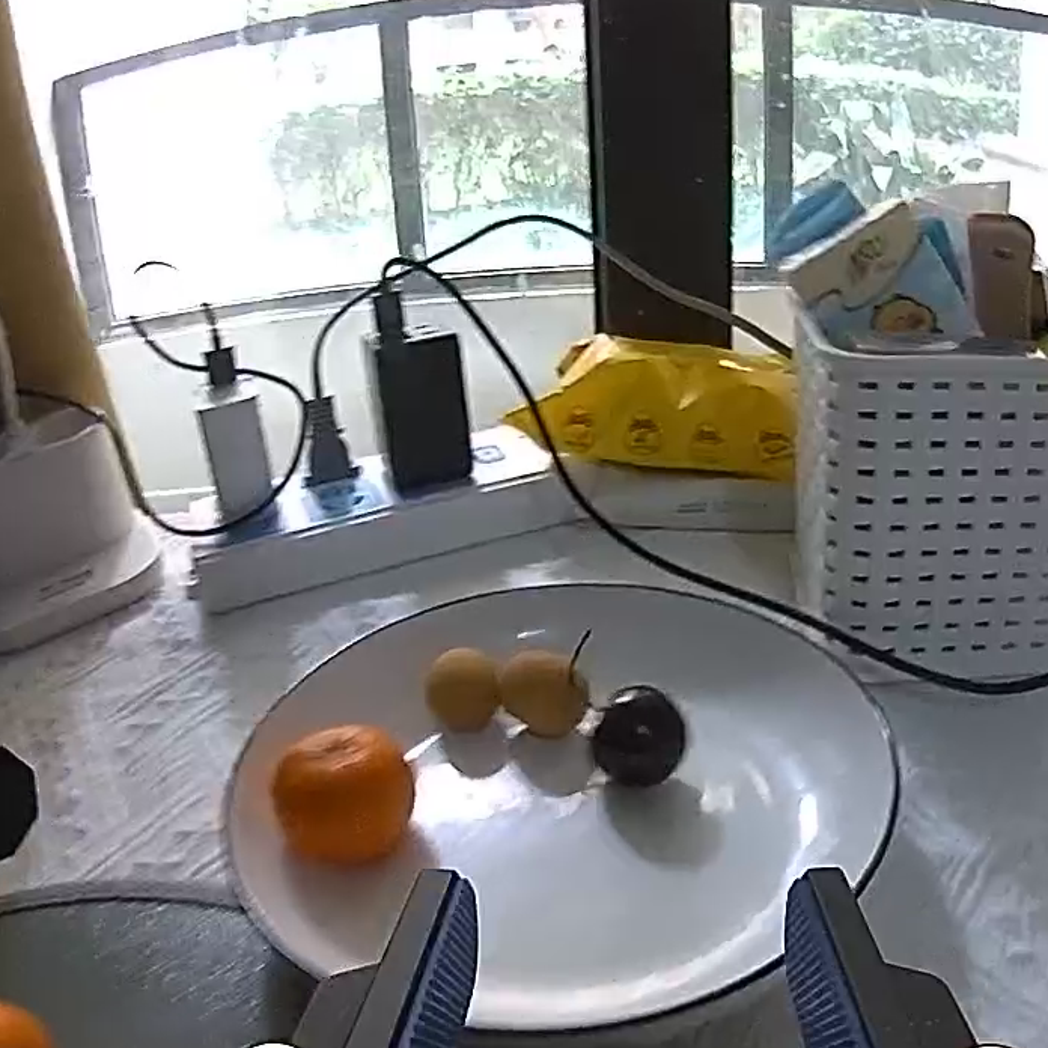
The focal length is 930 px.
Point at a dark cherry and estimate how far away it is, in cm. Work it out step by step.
Pixel: (637, 735)
Opposite edges: (638, 685), (638, 788)
Apparent span = 788 - 685 = 103 px
Real span ~ 2.9 cm
Distance = focal length * real span / apparent span = 930 * 2.9 / 103 = 26.2 cm
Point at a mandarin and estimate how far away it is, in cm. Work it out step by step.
Pixel: (341, 789)
Opposite edges: (341, 725), (341, 869)
Apparent span = 869 - 725 = 144 px
Real span ~ 3.8 cm
Distance = focal length * real span / apparent span = 930 * 3.8 / 144 = 24.5 cm
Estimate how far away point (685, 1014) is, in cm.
17.0
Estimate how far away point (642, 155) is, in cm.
40.3
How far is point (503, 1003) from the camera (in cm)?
20.0
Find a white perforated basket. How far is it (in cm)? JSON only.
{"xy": [950, 508], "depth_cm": 26.8}
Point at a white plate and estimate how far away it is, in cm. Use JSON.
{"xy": [762, 871], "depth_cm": 23.0}
